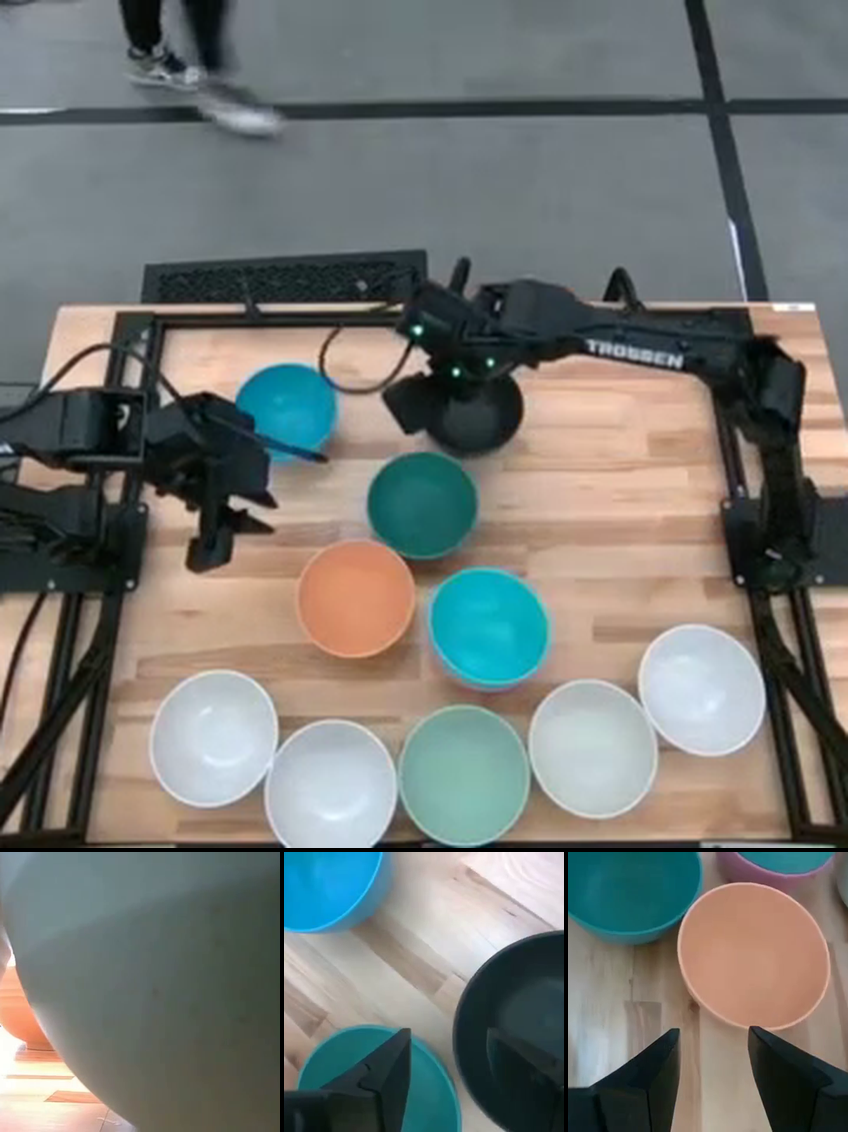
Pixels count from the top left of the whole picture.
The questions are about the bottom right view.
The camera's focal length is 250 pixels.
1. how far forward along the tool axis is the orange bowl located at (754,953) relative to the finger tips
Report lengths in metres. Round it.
Approx. 0.21 metres.
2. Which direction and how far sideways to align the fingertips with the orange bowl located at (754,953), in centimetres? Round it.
7 centimetres to the right.
